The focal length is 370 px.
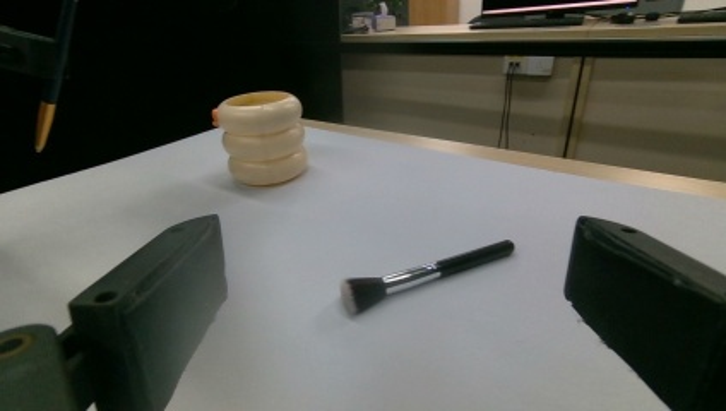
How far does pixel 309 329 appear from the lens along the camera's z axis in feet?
0.819

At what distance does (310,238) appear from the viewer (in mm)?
348

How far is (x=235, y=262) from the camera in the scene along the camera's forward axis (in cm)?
32.2

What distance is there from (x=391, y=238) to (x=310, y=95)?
1197 millimetres

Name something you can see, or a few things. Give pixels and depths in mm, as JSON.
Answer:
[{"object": "cream ribbed holder", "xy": [259, 136], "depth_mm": 427}, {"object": "short black makeup brush", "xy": [428, 274], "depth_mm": 278}]

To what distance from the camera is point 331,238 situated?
34.6cm

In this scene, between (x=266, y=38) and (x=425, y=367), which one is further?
(x=266, y=38)

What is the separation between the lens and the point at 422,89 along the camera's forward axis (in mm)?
1619

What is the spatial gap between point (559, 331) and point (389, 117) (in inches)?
63.27

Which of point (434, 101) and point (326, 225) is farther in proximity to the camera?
point (434, 101)

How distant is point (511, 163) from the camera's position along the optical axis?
519 millimetres

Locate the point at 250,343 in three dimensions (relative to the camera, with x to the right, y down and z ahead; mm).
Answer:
(-73, 91, 243)

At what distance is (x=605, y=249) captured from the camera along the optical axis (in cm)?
7.5

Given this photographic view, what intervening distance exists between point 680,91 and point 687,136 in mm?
152

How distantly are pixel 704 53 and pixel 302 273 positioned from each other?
107.3 cm

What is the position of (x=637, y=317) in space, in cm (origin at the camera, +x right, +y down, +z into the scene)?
(5.2, 2.1, 7.0)

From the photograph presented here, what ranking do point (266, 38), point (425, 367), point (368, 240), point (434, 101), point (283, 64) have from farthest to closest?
point (434, 101)
point (283, 64)
point (266, 38)
point (368, 240)
point (425, 367)

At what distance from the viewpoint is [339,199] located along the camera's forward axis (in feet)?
1.361
